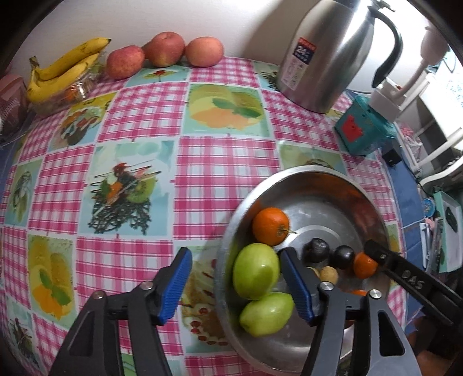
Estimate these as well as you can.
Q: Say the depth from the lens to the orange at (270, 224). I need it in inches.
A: 5.9 inches
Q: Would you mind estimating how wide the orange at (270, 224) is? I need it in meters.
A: 0.033 meters
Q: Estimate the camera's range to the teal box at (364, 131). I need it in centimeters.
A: 20.2 centimeters
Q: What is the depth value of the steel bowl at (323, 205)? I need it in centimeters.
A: 20.0 centimeters
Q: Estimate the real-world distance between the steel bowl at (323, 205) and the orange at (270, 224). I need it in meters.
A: 0.094 meters
